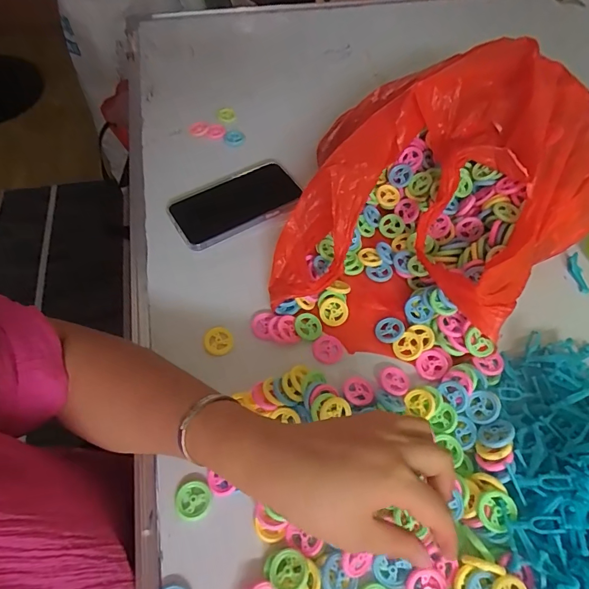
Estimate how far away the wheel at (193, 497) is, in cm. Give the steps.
Edge pixels: (193, 479), (193, 521)
Real size across the line of sight: about 3.4 cm
Size in pixels = 521 - 479 = 42 px
Focal length: about 410 px
Depth = focal length * real size / size in pixels = 410 * 3.4 / 42 = 33.2 cm
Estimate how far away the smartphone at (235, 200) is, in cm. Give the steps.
Edge pixels: (178, 230), (292, 179)
Real size across the line of sight: about 15.7 cm
Size in pixels = sqrt((292 - 178)^2 + (230 - 179)^2) = 125 px
Depth = focal length * real size / size in pixels = 410 * 15.7 / 125 = 51.5 cm
